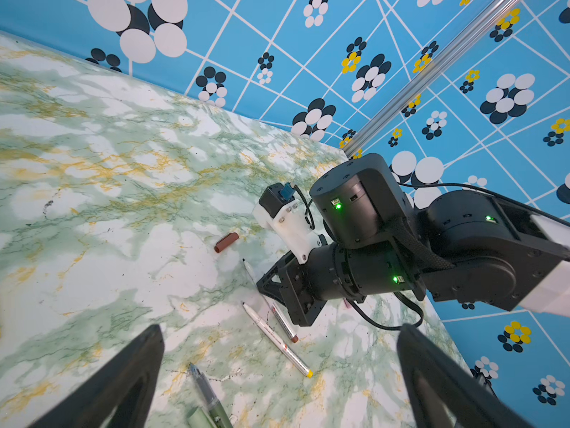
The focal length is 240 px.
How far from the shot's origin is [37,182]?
0.816ft

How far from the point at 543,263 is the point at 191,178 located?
0.399m

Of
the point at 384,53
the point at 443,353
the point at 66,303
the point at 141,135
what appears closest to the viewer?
the point at 443,353

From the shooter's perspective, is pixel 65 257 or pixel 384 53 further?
pixel 384 53

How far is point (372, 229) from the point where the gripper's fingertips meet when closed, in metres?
0.139

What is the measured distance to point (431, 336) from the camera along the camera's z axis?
60.2 cm

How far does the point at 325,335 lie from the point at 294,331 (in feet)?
0.210

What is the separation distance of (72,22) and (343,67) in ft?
1.842

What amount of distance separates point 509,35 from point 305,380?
0.890 m

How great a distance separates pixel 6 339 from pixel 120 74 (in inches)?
15.12

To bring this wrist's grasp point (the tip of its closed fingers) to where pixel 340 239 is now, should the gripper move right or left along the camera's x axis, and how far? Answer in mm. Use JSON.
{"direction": "right", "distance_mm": 55}

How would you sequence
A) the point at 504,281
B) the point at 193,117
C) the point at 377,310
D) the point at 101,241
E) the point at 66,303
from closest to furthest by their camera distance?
the point at 504,281
the point at 66,303
the point at 101,241
the point at 193,117
the point at 377,310

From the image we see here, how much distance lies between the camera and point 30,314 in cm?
20.4

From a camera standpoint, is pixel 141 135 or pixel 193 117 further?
pixel 193 117

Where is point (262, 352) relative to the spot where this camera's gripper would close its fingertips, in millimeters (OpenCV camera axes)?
(-27, 120, 220)

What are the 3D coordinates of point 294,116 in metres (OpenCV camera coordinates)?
(0.026, -0.269, 0.690)

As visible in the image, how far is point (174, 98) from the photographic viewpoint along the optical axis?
17.65 inches

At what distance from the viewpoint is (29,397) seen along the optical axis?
18.6cm

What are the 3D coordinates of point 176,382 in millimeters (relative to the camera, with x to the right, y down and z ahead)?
(-109, 156, 246)

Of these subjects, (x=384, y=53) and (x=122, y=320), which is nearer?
(x=122, y=320)

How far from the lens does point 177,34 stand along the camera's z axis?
16.21 inches

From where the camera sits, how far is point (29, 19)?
1.067 feet

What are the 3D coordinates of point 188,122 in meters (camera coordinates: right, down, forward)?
(-0.184, -0.163, 0.440)

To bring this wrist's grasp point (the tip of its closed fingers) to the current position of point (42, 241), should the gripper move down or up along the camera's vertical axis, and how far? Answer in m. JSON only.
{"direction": "up", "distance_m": 0.020}

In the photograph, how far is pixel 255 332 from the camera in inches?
12.80

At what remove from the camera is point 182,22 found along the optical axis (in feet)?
1.311

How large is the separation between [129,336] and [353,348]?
1.113 ft
